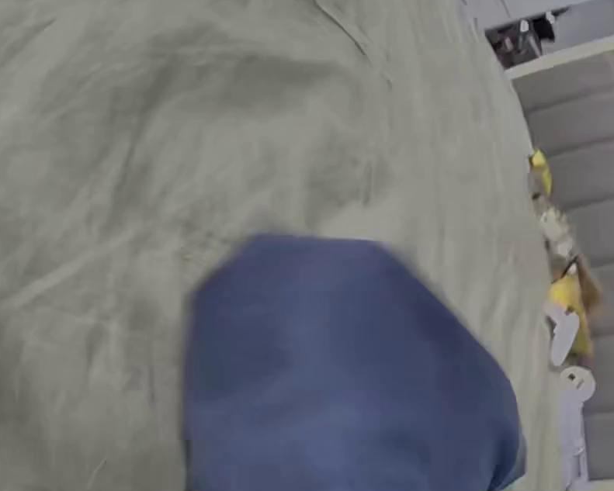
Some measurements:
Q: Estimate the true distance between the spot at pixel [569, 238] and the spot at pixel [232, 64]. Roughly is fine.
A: 85 centimeters
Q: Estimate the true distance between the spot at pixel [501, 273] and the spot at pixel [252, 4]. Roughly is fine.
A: 35 centimeters
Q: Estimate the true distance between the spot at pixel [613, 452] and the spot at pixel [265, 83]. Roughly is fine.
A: 94 centimeters
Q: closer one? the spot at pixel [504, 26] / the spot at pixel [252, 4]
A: the spot at pixel [252, 4]
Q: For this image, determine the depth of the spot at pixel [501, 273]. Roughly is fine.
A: 42 centimeters
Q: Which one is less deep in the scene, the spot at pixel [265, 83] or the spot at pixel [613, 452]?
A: the spot at pixel [265, 83]
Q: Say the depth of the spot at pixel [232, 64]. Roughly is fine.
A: 16 centimeters
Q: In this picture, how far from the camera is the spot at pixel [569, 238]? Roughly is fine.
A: 80 centimeters
